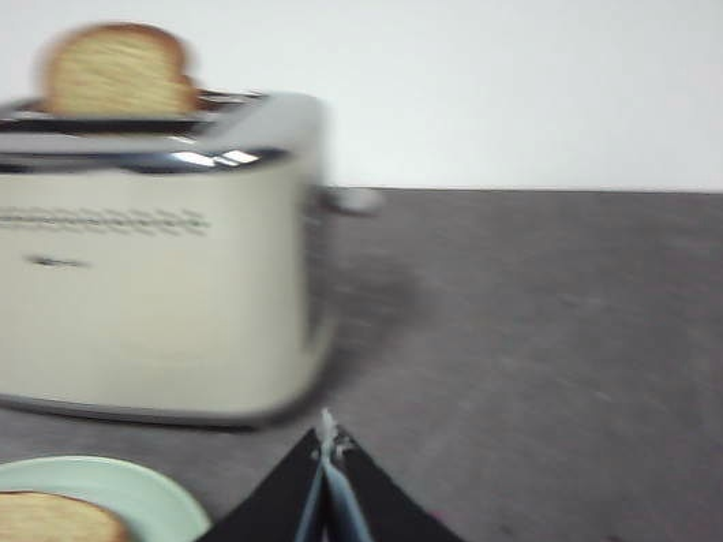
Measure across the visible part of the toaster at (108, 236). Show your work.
Real span ≈ 17.9 cm
Endpoints: (103, 117), (118, 416)
Apparent span = √((118 - 103)² + (416 - 117)²) = 299 px
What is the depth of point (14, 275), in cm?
34.2
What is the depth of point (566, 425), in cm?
38.1
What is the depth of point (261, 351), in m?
0.354
